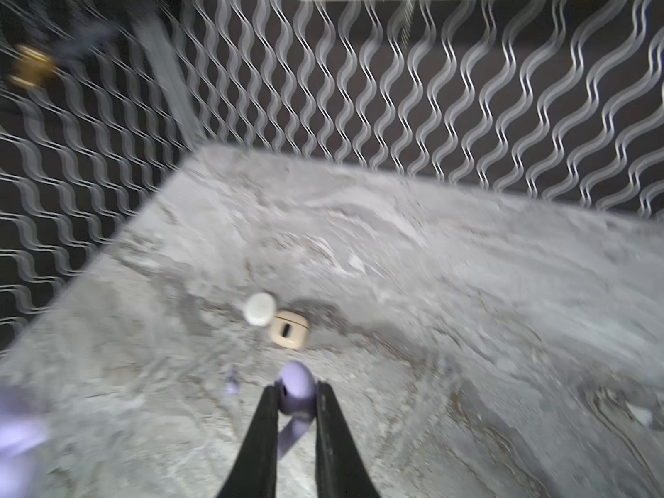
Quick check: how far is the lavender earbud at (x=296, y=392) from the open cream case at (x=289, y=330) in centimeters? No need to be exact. 30 cm
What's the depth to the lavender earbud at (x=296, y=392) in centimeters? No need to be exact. 9 cm
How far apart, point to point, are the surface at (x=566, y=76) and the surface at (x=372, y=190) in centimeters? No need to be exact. 32 cm
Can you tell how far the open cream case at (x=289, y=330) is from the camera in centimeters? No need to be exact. 39 cm
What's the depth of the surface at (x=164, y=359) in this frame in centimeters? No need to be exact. 38 cm
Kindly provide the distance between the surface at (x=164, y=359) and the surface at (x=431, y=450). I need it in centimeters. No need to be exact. 36 cm
